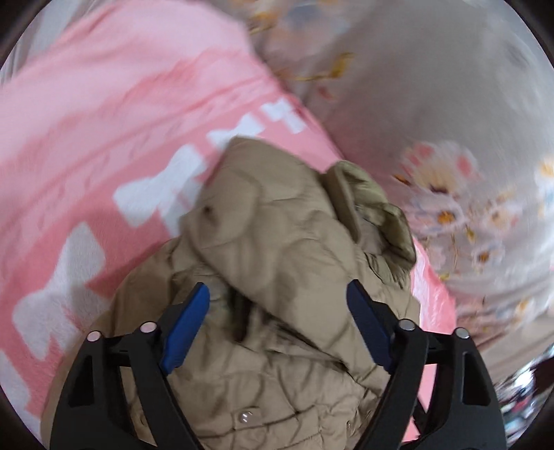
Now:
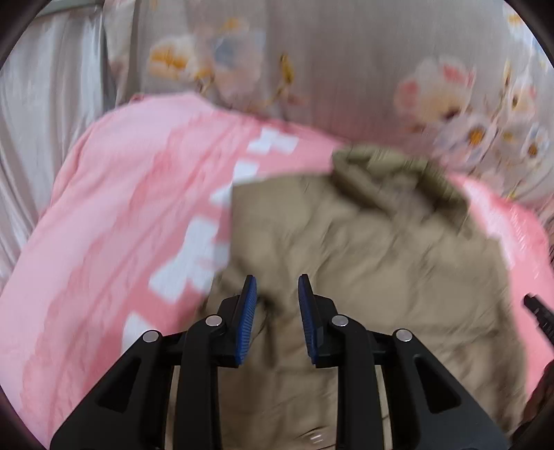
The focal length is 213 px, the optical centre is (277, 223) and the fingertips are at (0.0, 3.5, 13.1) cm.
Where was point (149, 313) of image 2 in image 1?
[103, 230]
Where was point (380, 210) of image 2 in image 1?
[347, 227]
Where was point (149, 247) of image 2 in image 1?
[126, 151]
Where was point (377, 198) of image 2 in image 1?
[355, 218]
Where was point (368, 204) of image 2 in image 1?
[340, 217]
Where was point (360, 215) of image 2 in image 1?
[335, 222]
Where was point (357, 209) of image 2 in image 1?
[332, 215]
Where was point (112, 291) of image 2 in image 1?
[67, 184]
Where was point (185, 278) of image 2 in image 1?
[155, 206]
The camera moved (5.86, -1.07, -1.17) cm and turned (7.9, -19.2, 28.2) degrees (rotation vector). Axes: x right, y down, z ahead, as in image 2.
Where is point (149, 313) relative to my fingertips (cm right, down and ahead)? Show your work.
In image 1: (103, 230)
Lens distortion: noticeable, but triangulation still works here
Corrected for the turn = (103, 230) rotated by (-7.9, 19.2, -28.2) degrees = (219, 310)
Disparity in x = 219 - 149 = 70 px
Pixels from centre = 219 - 277 = -58 px
Depth = (focal length × move right - pixels from centre × move ahead) / disparity = (213 × 5.86 - (-58) × (-1.17)) / 70 = (1248.18 - 67.86) / 70 = 1180.32 / 70 = 16.9 cm
Right of the camera ≈ -12.6 cm
Down from the camera ≈ 8.8 cm
From the fingertips = (right, down, depth) - fingertips = (-12.6, 8.8, 16.9) - (0.0, 3.5, 13.1) = (-12.6, 5.3, 3.8) cm
Between the fingers? no
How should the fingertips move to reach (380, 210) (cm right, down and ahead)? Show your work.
In image 1: (347, 227)
Lens distortion: too large to triangulate
Estimated depth ≈ 26.6 cm
Right of the camera ≈ 14.0 cm
Down from the camera ≈ -1.8 cm
From the fingertips = (right, down, depth) - fingertips = (14.0, -1.8, 26.6) - (0.0, 3.5, 13.1) = (14.0, -5.3, 13.5) cm
Between the fingers? no
